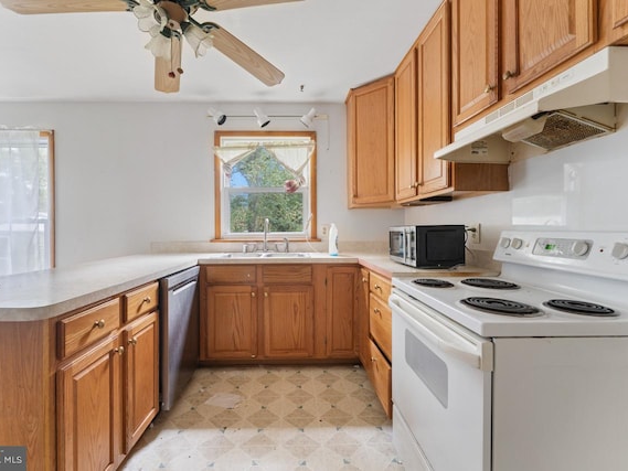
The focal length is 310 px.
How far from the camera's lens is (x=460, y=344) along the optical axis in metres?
0.88

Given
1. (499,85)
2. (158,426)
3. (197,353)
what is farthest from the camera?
(197,353)

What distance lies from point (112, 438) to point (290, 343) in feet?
4.25

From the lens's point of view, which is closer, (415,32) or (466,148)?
(466,148)

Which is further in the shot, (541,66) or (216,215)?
(216,215)

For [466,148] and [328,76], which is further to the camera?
[328,76]

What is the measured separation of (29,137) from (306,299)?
9.71ft

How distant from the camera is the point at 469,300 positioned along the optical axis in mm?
1059

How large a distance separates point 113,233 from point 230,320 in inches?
60.3

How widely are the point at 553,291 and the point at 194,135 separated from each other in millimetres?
2909

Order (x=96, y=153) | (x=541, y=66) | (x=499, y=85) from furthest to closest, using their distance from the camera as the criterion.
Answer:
1. (x=96, y=153)
2. (x=499, y=85)
3. (x=541, y=66)

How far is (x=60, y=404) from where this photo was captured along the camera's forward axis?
37.9 inches

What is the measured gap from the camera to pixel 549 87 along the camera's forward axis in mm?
959

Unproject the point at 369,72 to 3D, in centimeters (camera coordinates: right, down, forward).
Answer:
(42, -126, 239)

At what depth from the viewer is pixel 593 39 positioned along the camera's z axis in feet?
2.84

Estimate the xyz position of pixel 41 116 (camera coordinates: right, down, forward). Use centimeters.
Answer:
(-255, -111, 279)

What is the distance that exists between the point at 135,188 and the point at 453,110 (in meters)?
2.73

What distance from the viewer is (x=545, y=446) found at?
0.81 metres

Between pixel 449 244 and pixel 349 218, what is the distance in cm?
129

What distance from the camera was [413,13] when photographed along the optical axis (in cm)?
177

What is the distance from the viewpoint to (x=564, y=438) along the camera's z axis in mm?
812

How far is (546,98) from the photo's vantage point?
35.9 inches

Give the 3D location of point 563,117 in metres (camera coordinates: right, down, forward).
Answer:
(0.83, -0.39, 1.06)
